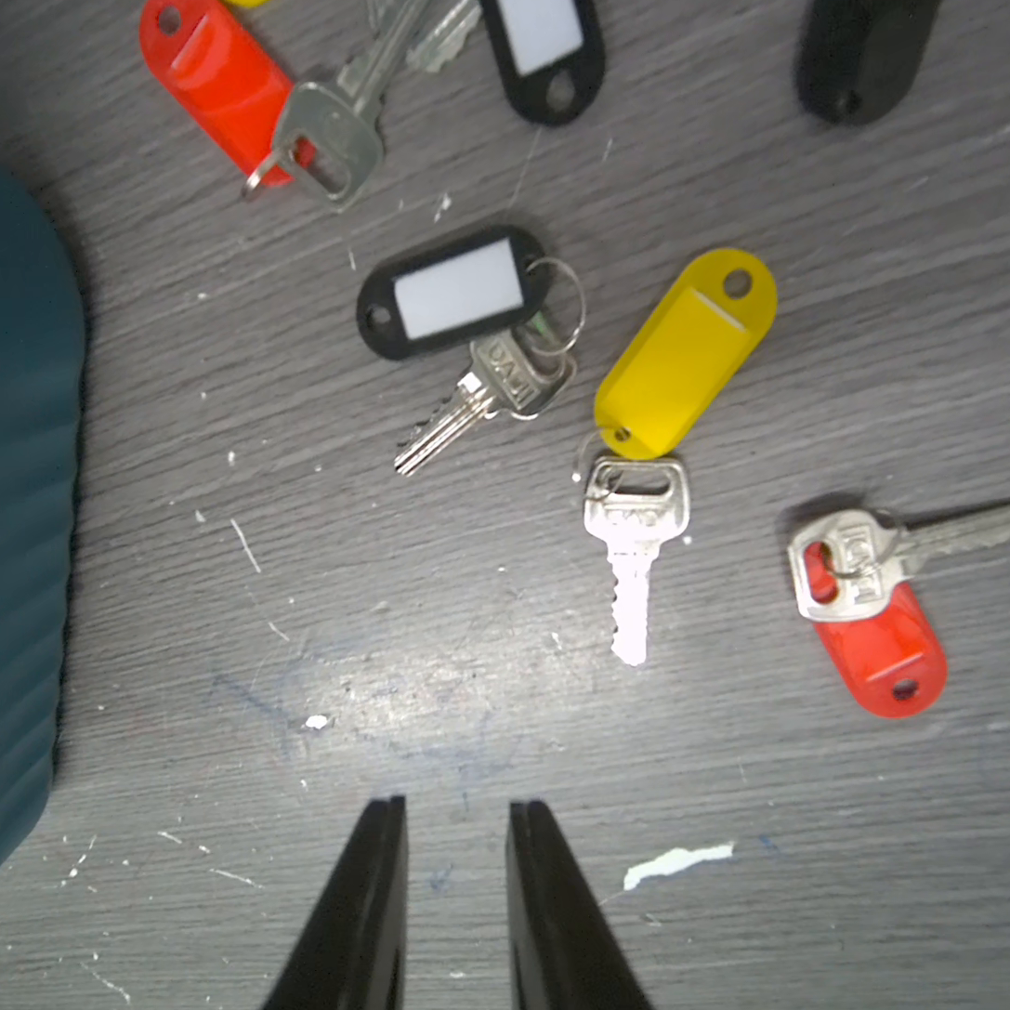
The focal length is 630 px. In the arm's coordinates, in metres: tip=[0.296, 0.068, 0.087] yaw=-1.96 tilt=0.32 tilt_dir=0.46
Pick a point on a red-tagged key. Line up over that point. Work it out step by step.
Red-tagged key: pixel (213, 64)
Spot straight below the gripper: (551, 598)
Error right in the image ≈ -0.083 m
Error up in the image ≈ 0.123 m
Image right, in the arm's axes = (cos(yaw), sin(yaw)) = (cos(-1.96), sin(-1.96)) = (-0.379, -0.925)
Image up, in the arm's axes = (-sin(yaw), cos(yaw)) = (0.925, -0.379)
Move = error right * image right + error up * image up = -0.083 * (-0.379, -0.925) + 0.123 * (0.925, -0.379) = (0.145, 0.030) m
Target = tip + move = (0.296, 0.068) + (0.145, 0.030) = (0.441, 0.098) m
Length of the move = sqrt(0.145^2 + 0.030^2) = 0.148 m
Lined up before moving (within 0.02 m)? 0.148 >= 0.02, so no
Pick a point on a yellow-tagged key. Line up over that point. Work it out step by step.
Yellow-tagged key: pixel (708, 323)
Spot straight below the gripper: (551, 598)
Error right in the image ≈ 0.033 m
Error up in the image ≈ 0.069 m
Image right, in the arm's axes = (cos(yaw), sin(yaw)) = (cos(-1.96), sin(-1.96)) = (-0.379, -0.925)
Image up, in the arm's axes = (-sin(yaw), cos(yaw)) = (0.925, -0.379)
Move = error right * image right + error up * image up = 0.033 * (-0.379, -0.925) + 0.069 * (0.925, -0.379) = (0.051, -0.057) m
Target = tip + move = (0.296, 0.068) + (0.051, -0.057) = (0.347, 0.011) m
Length of the move = sqrt(0.051^2 + (-0.057)^2) = 0.076 m
Lined up before moving (within 0.02 m)? 0.076 >= 0.02, so no
